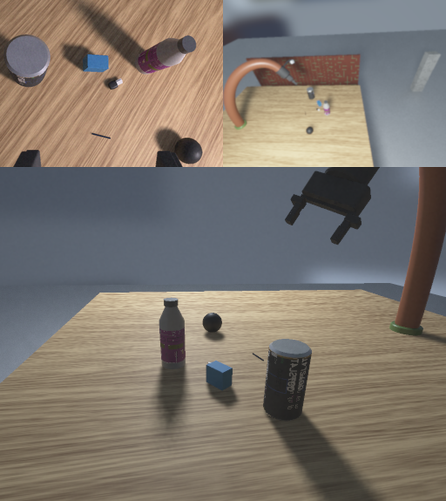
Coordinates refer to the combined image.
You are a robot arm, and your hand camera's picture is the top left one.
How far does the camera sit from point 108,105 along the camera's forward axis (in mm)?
469

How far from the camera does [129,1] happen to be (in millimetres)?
527

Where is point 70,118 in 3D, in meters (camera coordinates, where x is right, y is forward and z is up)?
(-0.087, 0.433, -0.074)

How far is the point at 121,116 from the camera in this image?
1.560 feet

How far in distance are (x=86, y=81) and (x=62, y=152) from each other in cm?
15.8

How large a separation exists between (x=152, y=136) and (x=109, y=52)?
221 millimetres

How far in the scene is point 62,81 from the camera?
1.438ft

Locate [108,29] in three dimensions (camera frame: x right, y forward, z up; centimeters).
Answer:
(-0.8, 49.5, 12.6)

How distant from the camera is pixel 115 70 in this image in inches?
19.18

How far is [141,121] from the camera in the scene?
1.616 ft

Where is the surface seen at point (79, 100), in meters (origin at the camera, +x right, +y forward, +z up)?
(-0.069, 0.446, -0.037)

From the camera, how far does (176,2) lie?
0.580 metres

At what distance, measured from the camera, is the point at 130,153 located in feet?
1.548

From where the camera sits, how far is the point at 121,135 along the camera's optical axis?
18.49 inches

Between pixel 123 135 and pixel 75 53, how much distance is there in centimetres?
21.0
